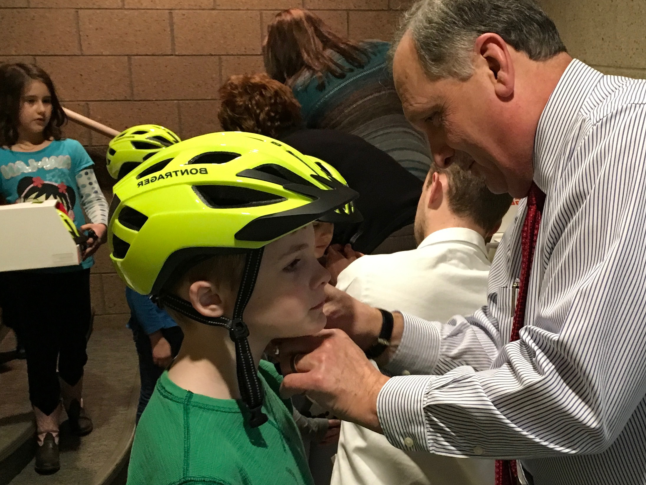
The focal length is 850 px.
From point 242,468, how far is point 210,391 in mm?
137

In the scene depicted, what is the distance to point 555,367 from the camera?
1087 mm

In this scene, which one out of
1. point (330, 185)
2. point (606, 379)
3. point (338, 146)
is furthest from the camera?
point (338, 146)

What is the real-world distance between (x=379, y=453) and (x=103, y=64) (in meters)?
4.66

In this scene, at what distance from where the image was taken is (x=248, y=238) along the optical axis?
46.0 inches

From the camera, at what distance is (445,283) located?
1.75m

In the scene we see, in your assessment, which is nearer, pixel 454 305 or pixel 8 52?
pixel 454 305

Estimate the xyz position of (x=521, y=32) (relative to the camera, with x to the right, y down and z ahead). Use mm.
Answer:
(310, -328, 1321)

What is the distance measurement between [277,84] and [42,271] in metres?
1.35

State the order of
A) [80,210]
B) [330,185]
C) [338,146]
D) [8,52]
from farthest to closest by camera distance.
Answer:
1. [8,52]
2. [80,210]
3. [338,146]
4. [330,185]

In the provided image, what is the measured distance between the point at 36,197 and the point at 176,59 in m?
2.39

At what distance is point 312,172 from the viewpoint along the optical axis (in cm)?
125

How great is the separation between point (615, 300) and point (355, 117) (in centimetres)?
247

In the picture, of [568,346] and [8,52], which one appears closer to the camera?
[568,346]

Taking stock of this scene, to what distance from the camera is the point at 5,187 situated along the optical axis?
3.72 m

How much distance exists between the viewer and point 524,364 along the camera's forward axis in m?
1.12

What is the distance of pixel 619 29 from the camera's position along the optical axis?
3012mm

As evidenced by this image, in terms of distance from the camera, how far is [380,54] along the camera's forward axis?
11.6 feet

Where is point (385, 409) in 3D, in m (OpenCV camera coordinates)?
(0.09, 0.25, 1.25)

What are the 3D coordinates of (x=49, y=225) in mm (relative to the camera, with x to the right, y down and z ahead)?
(-1002, -58, 3323)

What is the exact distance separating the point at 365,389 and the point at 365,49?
244 cm

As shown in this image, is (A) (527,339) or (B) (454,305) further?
(B) (454,305)

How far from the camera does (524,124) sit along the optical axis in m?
1.32
